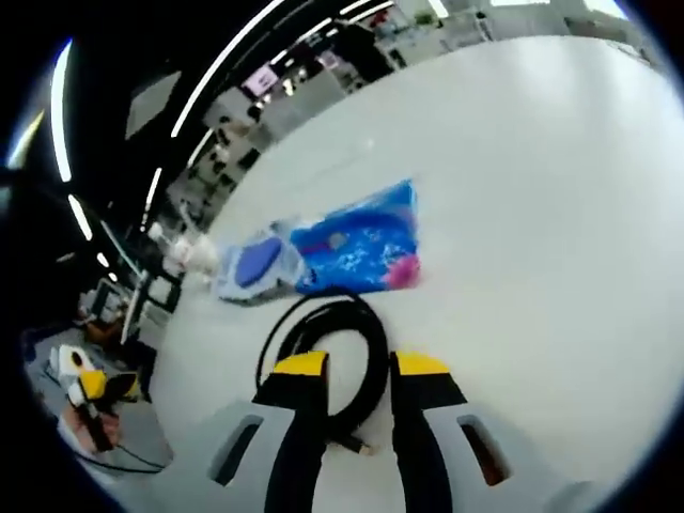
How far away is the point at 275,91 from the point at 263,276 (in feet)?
11.861

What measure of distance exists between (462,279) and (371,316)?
0.215ft

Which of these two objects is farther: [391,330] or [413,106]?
[413,106]

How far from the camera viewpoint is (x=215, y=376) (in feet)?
0.742

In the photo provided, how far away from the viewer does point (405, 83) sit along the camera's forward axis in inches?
18.29

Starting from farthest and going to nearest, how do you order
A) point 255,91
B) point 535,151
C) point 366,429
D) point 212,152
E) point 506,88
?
1. point 212,152
2. point 255,91
3. point 506,88
4. point 535,151
5. point 366,429

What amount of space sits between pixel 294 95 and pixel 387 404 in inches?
45.32

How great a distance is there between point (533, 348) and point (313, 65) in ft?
10.362

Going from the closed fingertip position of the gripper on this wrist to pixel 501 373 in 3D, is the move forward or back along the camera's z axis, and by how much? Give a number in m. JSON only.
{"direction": "back", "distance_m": 0.037}

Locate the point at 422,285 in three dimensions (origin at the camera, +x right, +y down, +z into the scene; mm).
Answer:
(48, 25, 153)

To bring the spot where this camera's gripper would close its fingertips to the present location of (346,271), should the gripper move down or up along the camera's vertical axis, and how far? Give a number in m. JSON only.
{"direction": "up", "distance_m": 0.037}

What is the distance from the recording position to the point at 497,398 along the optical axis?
3.28 inches

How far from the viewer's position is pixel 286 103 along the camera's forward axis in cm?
89.5

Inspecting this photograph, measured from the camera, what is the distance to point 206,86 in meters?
2.719

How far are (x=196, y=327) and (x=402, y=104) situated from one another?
0.597 m

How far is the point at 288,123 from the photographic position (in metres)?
0.968

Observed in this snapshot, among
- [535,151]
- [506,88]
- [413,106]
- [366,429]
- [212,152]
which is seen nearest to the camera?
[366,429]

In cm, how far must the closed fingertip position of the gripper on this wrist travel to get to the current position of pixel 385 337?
1.0

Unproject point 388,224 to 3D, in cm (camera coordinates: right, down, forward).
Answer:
(2.8, -2.0, 18.0)

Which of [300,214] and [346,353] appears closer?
[346,353]

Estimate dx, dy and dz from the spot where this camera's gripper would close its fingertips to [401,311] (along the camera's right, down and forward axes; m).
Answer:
(0.022, -0.013, 0.023)

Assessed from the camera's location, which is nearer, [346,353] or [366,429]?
[366,429]

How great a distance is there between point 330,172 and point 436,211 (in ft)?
0.721

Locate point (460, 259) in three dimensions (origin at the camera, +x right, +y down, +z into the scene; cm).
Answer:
(7.4, 0.6, 14.6)

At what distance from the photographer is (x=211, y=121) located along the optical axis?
3187 millimetres

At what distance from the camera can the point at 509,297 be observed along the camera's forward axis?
112 mm

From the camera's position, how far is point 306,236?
0.217 m
